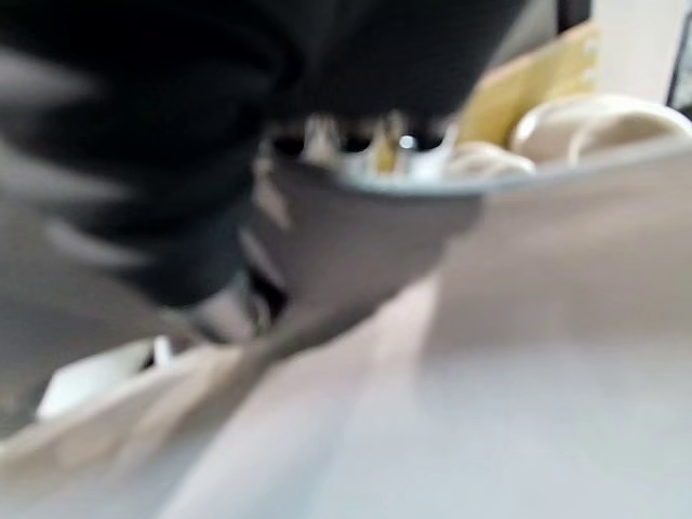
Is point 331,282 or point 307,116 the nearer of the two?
point 307,116

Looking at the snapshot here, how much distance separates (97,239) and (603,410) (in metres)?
0.12

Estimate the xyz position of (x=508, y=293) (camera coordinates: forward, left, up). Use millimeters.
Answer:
(111, -57, -6)

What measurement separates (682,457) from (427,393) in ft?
0.18

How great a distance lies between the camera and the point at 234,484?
10.3 cm

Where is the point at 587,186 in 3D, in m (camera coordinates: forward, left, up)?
(0.109, -0.081, 0.028)

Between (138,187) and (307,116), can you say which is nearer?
(138,187)

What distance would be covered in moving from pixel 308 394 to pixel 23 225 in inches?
4.02

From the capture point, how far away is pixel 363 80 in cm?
7.2

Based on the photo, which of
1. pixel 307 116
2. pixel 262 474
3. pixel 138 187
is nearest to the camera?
pixel 138 187

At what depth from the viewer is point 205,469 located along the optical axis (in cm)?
11.1

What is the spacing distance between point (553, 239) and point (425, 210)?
43mm

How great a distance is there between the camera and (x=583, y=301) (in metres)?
0.10

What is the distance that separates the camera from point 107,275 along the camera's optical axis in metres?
0.07

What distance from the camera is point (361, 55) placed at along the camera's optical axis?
2.60 inches

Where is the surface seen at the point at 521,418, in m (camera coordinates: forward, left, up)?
(0.085, -0.047, -0.036)

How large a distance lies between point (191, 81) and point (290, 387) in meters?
0.10

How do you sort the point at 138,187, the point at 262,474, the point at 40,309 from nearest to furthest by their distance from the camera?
1. the point at 138,187
2. the point at 262,474
3. the point at 40,309

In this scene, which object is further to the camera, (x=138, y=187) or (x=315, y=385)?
(x=315, y=385)

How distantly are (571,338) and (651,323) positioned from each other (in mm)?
20

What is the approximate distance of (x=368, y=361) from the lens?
0.11 m

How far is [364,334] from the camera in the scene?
0.12 metres

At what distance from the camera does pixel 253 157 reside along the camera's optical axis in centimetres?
6.5
